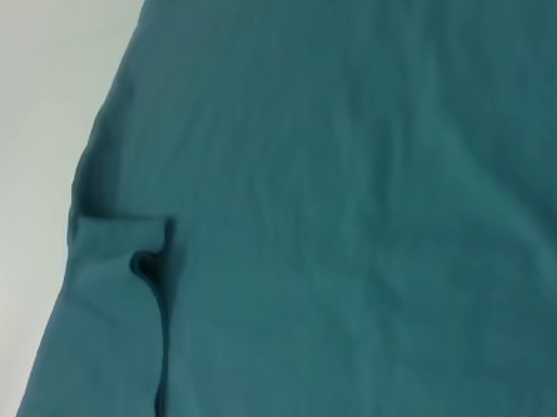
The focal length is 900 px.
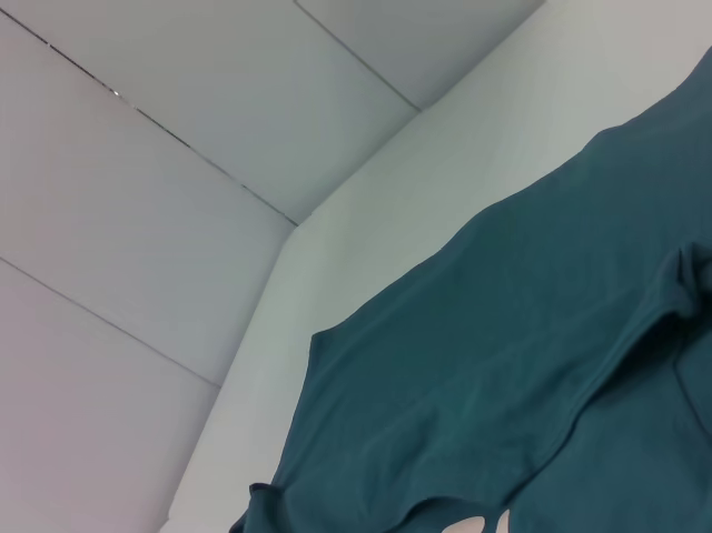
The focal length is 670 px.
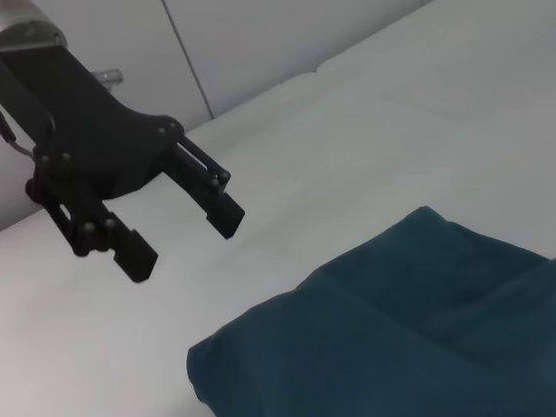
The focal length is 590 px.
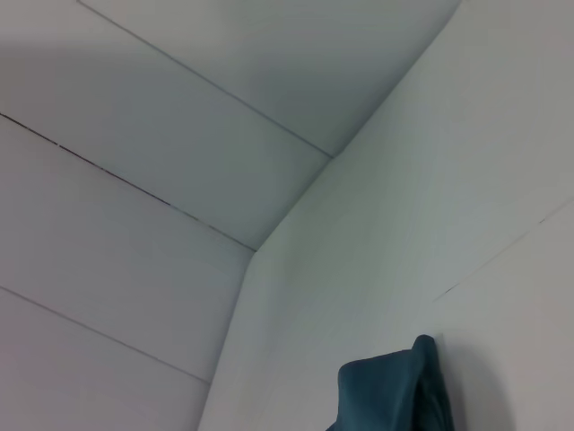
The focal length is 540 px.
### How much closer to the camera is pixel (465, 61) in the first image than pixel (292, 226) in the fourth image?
775mm

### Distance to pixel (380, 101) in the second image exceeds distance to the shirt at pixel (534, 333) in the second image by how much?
587mm

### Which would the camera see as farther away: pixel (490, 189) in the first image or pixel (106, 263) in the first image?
pixel (106, 263) in the first image

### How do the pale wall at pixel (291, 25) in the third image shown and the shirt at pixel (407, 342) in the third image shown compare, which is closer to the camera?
the shirt

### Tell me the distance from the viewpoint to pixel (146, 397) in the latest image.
1060mm

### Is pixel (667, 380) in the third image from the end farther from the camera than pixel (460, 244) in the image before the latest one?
no

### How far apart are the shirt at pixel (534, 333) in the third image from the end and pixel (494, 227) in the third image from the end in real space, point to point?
169mm

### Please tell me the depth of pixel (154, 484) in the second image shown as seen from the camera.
959mm

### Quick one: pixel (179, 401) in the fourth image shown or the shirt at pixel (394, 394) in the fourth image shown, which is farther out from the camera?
pixel (179, 401) in the fourth image shown

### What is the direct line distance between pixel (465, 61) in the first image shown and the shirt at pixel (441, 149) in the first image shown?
43mm

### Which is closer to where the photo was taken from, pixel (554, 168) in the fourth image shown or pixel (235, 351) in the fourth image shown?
pixel (554, 168) in the fourth image shown

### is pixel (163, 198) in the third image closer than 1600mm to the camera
yes

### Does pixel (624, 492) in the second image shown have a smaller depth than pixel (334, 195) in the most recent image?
yes

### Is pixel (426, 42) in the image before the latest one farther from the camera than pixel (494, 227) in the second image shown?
yes

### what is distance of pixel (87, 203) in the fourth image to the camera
1221mm

